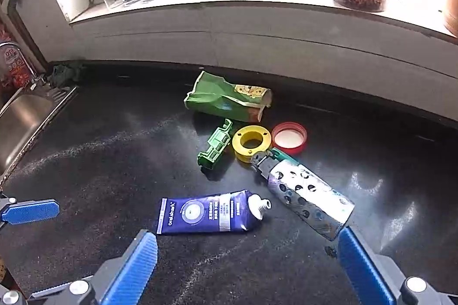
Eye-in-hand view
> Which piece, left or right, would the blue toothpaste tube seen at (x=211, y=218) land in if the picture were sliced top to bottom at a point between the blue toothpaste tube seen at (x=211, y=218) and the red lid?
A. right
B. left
B. left
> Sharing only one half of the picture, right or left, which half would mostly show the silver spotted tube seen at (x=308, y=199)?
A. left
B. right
B. right
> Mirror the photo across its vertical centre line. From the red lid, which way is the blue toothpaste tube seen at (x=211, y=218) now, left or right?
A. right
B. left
A. right
